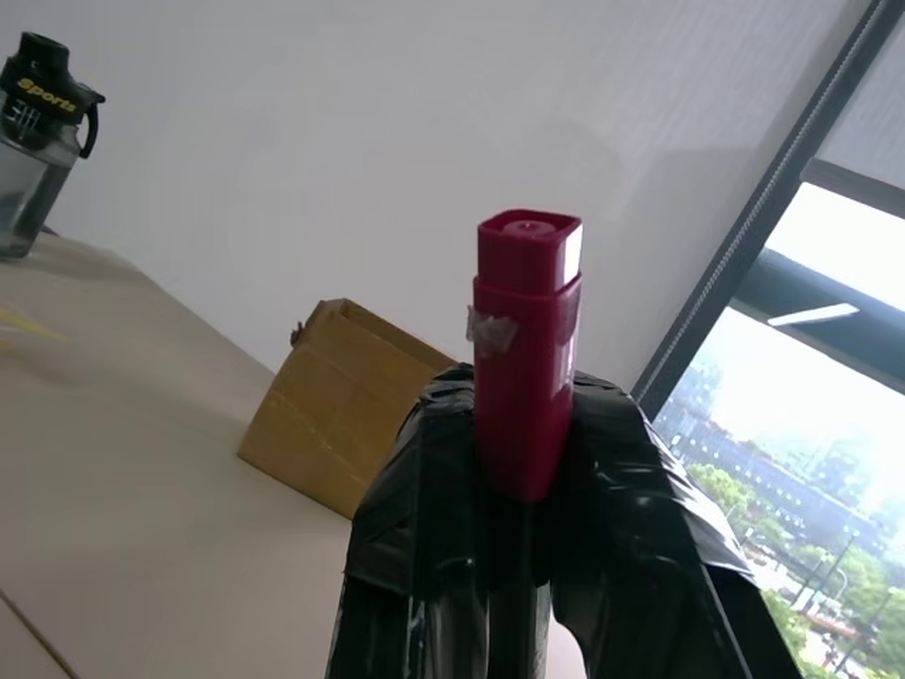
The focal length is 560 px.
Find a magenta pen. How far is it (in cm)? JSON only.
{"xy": [528, 347], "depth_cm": 5.9}
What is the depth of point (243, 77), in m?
0.816
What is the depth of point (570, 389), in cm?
6.6
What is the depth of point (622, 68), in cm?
75.4
